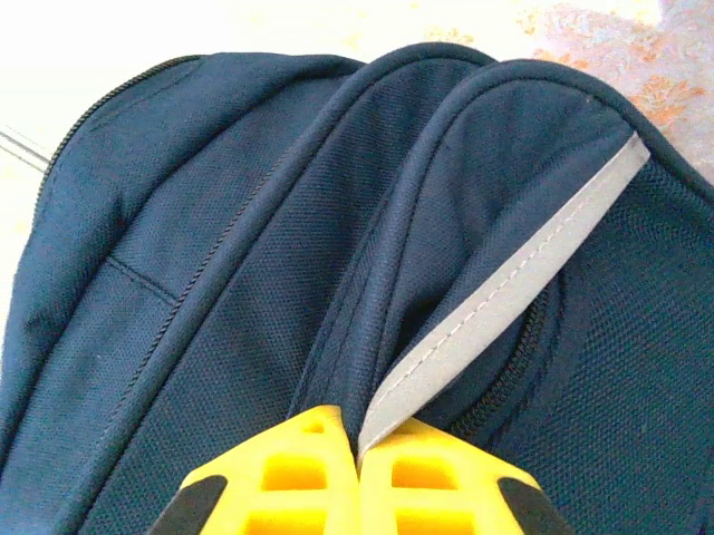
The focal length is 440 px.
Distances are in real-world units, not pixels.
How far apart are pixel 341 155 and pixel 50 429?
107 mm

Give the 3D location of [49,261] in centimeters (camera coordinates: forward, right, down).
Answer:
(12.0, -8.7, -0.1)

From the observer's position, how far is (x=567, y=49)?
349 millimetres

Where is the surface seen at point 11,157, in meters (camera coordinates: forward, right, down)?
(0.735, -0.595, -0.181)

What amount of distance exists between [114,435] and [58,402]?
36 millimetres

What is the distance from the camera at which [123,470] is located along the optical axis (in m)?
0.095

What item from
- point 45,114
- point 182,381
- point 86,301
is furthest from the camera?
point 45,114

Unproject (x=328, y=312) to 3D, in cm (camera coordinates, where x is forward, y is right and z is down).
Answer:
(10.8, -0.8, 1.2)

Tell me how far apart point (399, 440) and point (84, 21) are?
0.575 m

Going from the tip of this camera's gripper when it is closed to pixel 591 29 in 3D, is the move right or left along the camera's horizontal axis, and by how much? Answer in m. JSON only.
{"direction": "right", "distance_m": 0.176}

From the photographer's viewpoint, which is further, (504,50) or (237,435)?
(504,50)

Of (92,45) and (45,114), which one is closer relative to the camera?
(92,45)

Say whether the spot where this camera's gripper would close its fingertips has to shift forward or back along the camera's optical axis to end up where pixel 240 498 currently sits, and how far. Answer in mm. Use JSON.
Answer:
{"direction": "back", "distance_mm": 35}

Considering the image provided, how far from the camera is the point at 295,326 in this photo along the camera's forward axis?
0.106 m

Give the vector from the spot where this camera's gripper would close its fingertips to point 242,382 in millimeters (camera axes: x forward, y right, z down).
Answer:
(9, -28, -7)

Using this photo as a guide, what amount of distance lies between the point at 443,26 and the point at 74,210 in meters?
0.335

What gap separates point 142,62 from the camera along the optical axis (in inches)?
19.49

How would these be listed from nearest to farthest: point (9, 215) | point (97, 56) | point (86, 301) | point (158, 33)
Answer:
1. point (86, 301)
2. point (158, 33)
3. point (97, 56)
4. point (9, 215)

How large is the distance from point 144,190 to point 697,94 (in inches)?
16.69

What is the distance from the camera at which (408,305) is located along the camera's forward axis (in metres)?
0.086

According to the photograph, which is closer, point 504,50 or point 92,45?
point 504,50

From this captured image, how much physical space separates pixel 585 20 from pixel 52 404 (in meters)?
0.396

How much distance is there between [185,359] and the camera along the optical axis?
0.324ft

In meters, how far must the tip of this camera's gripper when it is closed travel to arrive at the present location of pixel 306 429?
0.018

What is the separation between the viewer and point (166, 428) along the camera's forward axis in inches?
3.84

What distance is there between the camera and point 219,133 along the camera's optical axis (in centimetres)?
13.0

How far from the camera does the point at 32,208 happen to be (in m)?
0.752
